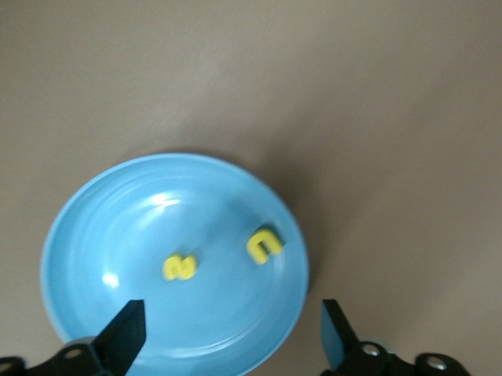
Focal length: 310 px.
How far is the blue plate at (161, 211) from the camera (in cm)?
22.5
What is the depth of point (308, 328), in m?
0.273
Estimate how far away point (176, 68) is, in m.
0.221
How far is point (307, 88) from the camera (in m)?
0.233
